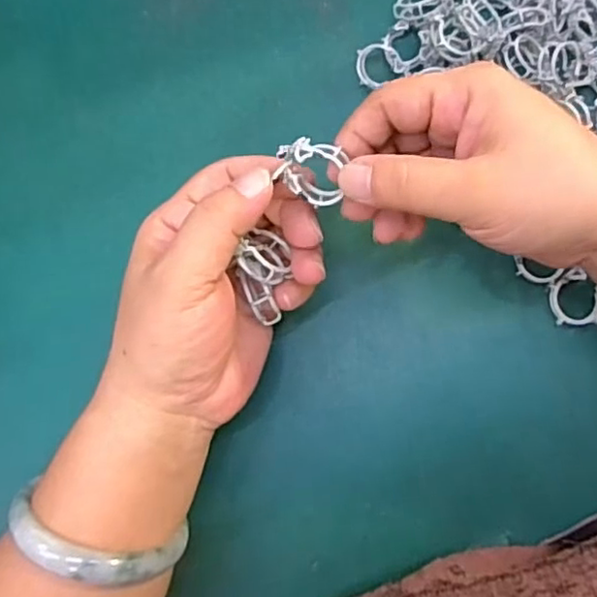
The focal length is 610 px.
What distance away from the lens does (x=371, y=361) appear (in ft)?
1.018

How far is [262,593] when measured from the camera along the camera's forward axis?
0.994ft

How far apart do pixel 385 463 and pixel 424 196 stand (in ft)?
0.471

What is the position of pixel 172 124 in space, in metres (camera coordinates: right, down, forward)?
(-0.070, -0.100, 0.343)

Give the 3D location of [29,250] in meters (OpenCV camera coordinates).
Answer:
(-0.141, -0.029, 0.343)

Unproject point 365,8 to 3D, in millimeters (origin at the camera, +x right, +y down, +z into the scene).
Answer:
(40, -171, 335)

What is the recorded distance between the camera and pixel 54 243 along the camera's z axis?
34.3 centimetres

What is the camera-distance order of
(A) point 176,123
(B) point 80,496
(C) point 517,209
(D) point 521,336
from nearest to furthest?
(C) point 517,209, (B) point 80,496, (D) point 521,336, (A) point 176,123

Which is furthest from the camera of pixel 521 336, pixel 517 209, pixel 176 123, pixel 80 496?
pixel 176 123

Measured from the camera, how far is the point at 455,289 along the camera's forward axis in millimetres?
307

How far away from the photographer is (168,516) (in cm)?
26.9

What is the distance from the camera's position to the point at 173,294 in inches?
9.01

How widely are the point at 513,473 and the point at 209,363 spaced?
6.00 inches

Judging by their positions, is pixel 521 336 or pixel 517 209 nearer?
pixel 517 209

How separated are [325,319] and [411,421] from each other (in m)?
0.063

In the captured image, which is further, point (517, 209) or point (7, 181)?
point (7, 181)

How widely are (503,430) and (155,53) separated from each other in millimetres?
278

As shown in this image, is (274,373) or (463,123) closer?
(463,123)

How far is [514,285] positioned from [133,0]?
0.909ft

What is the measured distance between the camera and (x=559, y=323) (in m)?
0.293

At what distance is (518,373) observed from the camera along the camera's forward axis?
301 millimetres

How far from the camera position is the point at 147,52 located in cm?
35.0

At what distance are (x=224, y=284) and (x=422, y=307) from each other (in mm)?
114
